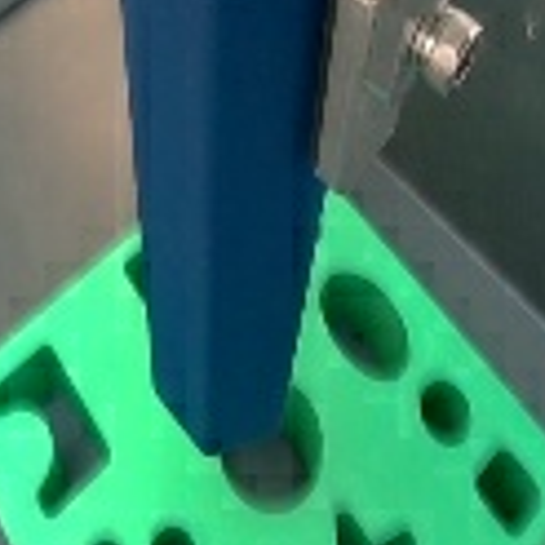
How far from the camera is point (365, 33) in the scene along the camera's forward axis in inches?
4.51

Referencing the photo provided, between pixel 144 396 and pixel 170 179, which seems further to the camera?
pixel 144 396

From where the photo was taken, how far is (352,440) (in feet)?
1.189

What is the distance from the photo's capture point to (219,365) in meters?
0.193

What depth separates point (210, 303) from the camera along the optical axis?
17.2cm

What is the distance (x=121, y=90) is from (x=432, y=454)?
11.40 inches

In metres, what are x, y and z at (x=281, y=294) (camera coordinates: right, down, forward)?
(0.002, 0.004, 0.180)

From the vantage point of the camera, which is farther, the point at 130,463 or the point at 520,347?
the point at 520,347

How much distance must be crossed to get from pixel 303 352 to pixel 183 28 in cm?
26.7

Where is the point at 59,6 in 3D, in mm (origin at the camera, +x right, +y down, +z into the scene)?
(-170, -159, 529)

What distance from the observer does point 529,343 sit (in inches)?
17.77

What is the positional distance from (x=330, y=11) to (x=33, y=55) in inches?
17.36

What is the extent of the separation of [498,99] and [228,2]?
33.2 cm

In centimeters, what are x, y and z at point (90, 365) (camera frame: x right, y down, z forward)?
(-9.6, 3.7, 36.2)

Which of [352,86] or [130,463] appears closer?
[352,86]

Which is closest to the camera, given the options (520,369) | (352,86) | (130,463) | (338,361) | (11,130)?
(352,86)

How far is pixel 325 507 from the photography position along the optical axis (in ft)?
1.142

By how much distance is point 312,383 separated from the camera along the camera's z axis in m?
0.372

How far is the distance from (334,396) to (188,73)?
0.851ft

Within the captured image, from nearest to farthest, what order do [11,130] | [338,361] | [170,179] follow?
[170,179] < [338,361] < [11,130]

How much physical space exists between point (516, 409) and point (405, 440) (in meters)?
0.062

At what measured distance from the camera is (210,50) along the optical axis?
0.120 meters

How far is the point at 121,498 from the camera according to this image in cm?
33.8
